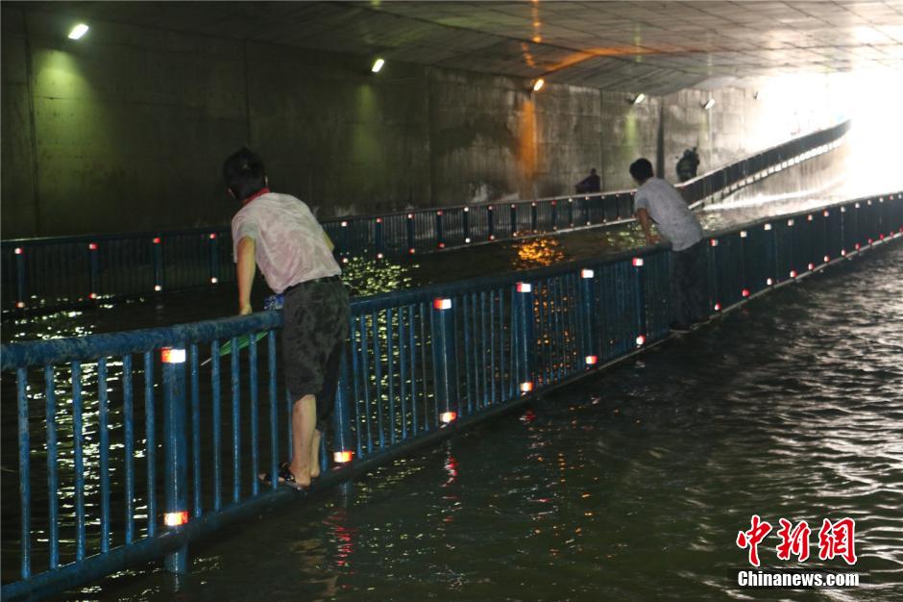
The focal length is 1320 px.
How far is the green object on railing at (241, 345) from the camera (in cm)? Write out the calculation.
Opposite edges: (219, 350), (267, 333)
Real size ≈ 25.5 cm
Apparent size = √((267 − 219)² + (350 − 333)²) = 51 px
Depth = focal length × real size ÷ apparent size = 1320 × 25.5 ÷ 51 = 660.0 cm
